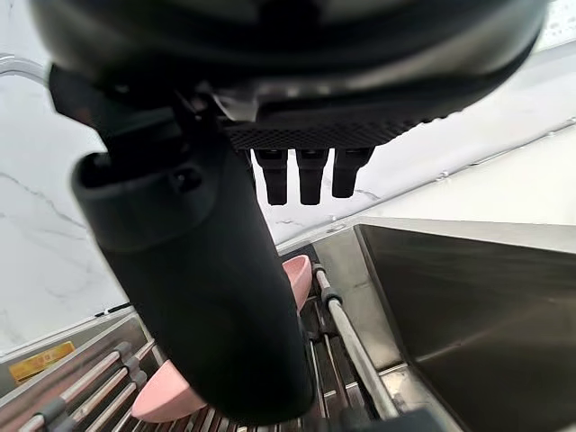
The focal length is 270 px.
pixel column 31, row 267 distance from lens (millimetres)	500
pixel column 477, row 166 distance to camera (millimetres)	490
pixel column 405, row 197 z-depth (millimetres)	490
